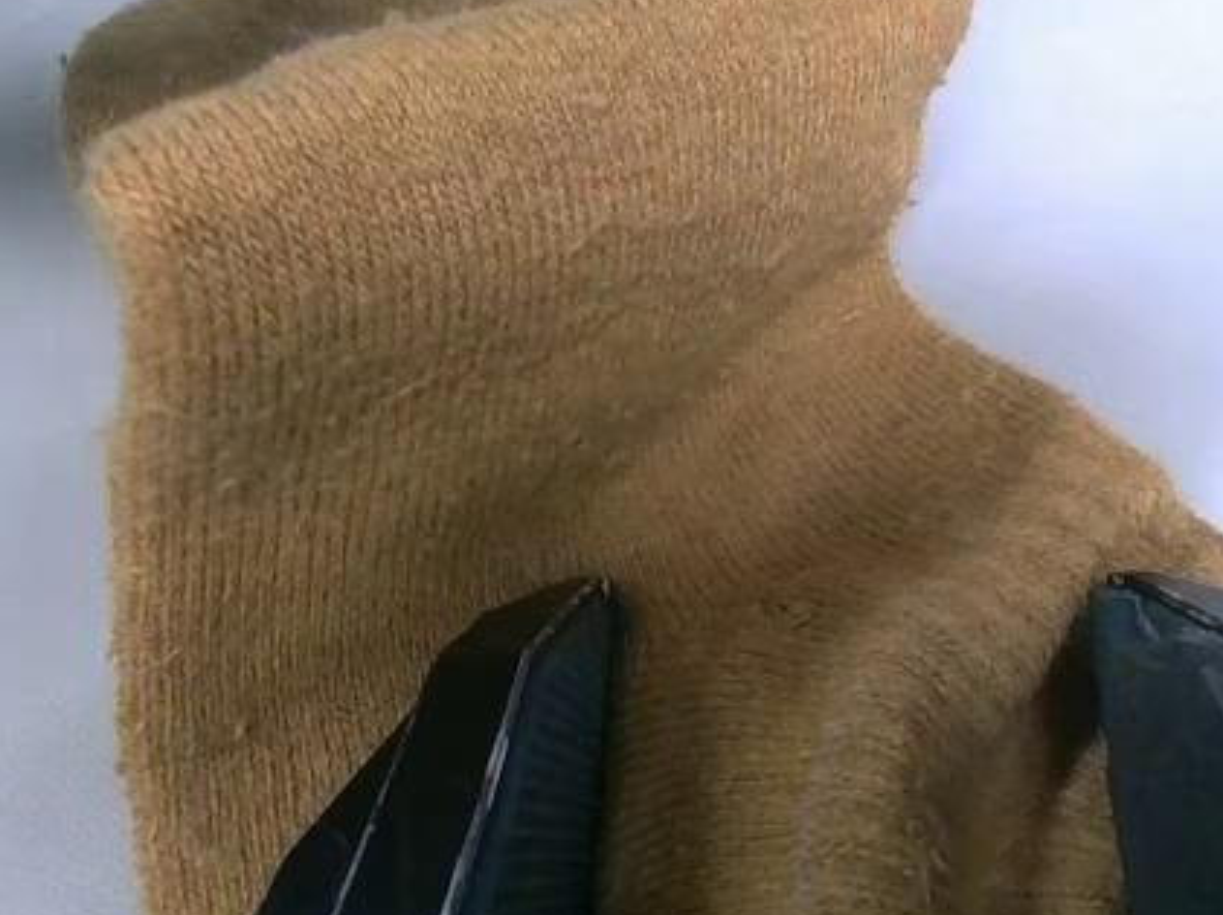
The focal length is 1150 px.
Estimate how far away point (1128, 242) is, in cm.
13.7
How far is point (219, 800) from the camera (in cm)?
8.6
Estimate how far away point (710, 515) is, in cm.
10.5
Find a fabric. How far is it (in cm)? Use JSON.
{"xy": [515, 300], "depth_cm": 8.7}
